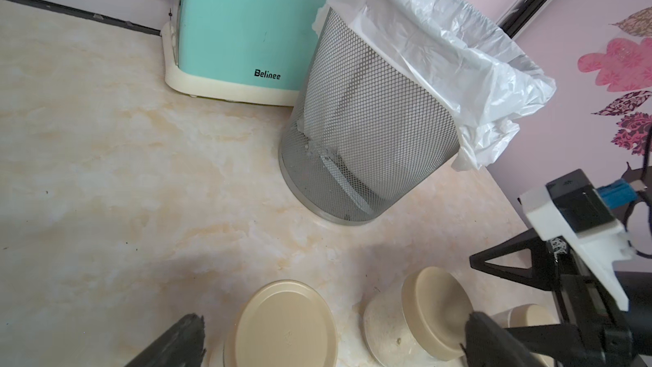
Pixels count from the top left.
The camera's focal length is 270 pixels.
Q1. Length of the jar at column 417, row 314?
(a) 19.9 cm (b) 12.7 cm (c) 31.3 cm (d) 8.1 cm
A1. (b)

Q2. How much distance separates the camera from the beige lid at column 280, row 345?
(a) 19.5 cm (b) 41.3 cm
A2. (a)

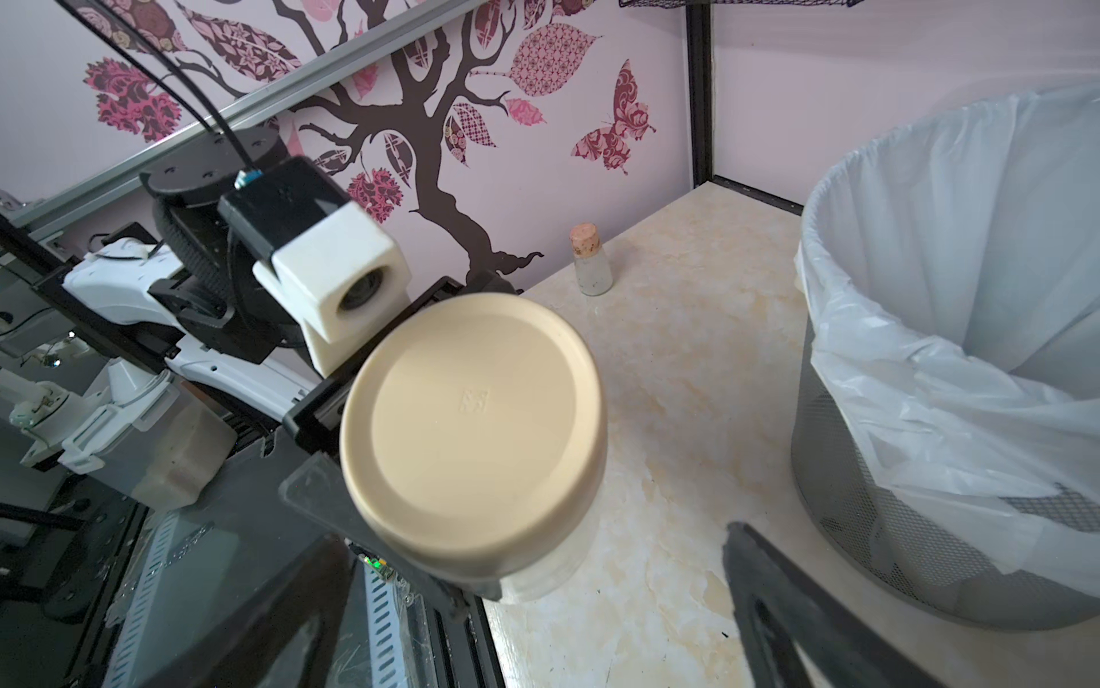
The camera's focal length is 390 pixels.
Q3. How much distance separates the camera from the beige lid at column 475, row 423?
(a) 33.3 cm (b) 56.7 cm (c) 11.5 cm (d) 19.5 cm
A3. (c)

